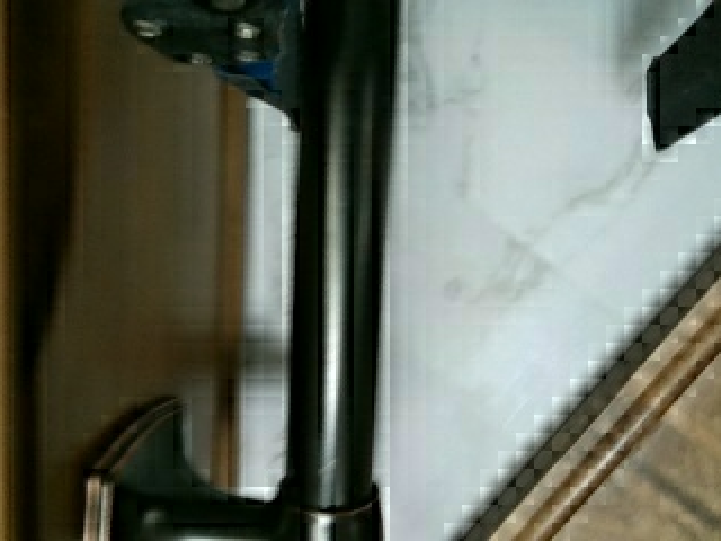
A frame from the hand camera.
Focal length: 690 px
### From the camera's viewpoint, is the spot at column 120, row 384 closer in than the spot at column 505, row 158? Return JSON.
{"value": true}

### depth from camera for the spot at column 179, row 73
I need it in mm. Return JSON.
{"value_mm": 175}

### Camera-to-spot at column 622, row 127 range? I need it in mm. Return JSON.
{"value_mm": 213}

### Quick one: depth of the spot at column 438, row 440? I need it in mm. Return JSON.
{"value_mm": 236}

